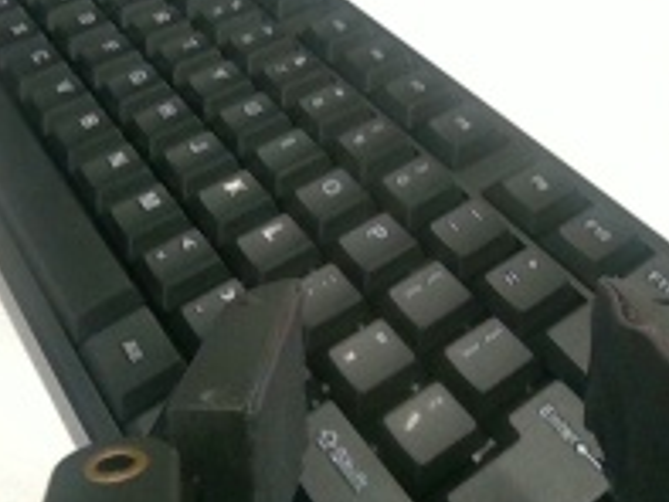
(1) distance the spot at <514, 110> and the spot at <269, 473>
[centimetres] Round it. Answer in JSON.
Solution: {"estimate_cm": 18}
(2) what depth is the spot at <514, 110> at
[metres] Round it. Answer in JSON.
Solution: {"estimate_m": 0.23}
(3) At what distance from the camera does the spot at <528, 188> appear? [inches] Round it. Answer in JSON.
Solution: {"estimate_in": 7}
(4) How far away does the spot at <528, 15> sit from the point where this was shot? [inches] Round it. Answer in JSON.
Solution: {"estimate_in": 10}
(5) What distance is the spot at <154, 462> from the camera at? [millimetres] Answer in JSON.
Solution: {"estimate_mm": 69}
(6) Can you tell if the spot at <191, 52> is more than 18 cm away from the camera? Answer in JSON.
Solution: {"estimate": true}
